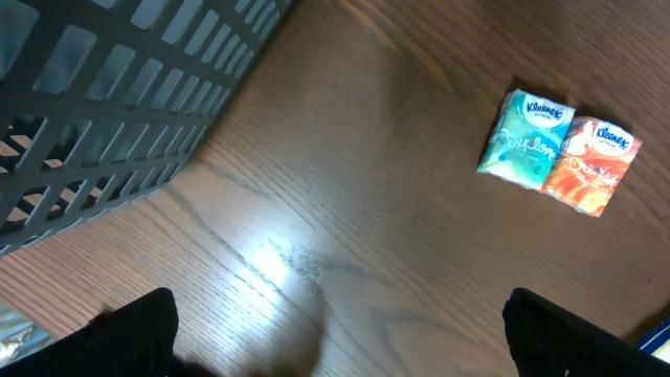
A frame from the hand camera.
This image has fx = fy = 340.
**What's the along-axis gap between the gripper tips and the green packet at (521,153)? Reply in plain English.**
Measured along the approach axis, the fingertips are short of the green packet at (521,153) by 19.8 centimeters.

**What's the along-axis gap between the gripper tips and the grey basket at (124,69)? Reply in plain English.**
Measured along the approach axis, the fingertips are short of the grey basket at (124,69) by 8.8 centimeters.

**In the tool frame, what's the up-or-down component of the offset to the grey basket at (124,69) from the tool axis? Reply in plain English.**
The up/down offset of the grey basket at (124,69) from the tool axis, in the gripper's frame, is 5.4 centimeters up.

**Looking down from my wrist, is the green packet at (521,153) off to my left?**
No.

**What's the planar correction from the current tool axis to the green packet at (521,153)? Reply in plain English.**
To center the green packet at (521,153) on the tool axis, the gripper moves 15.5 centimeters right and 2.6 centimeters down.

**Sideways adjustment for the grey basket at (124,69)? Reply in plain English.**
Centering the tool tip on the grey basket at (124,69) calls for a sideways translation of 9.5 centimeters left.

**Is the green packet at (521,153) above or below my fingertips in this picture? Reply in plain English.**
In the picture, the green packet at (521,153) is above the fingertips.

